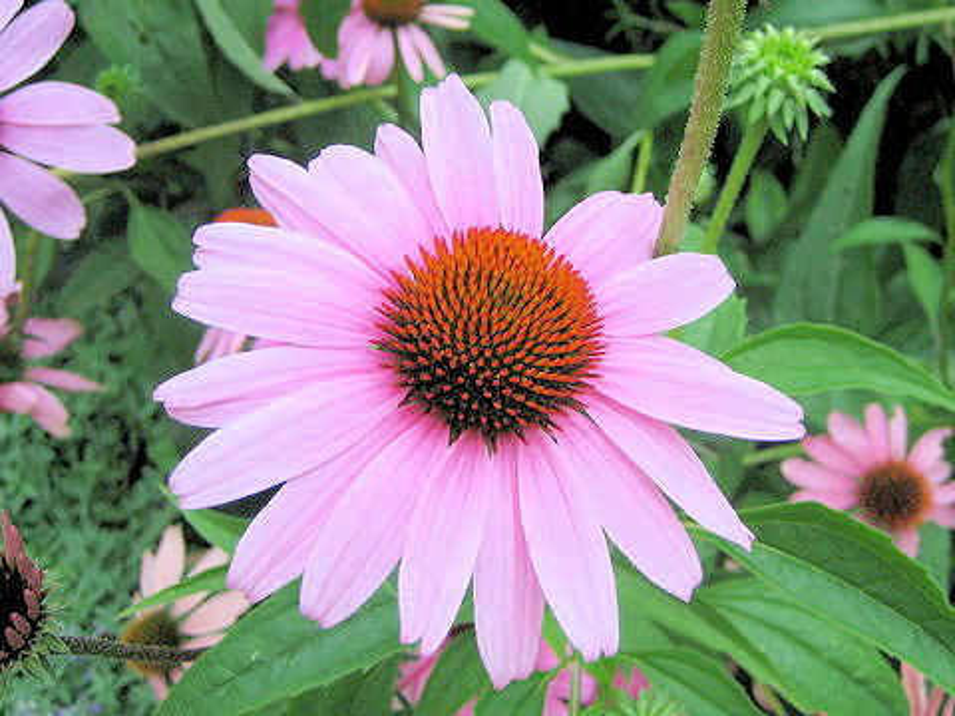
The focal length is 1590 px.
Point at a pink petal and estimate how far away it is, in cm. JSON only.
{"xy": [506, 581], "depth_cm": 22.7}
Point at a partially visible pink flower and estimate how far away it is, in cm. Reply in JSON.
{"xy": [180, 613], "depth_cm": 37.2}
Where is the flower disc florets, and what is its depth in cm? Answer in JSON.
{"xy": [492, 333], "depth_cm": 24.5}
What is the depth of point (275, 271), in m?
0.230
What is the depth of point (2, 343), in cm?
38.1
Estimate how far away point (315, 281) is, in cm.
23.2
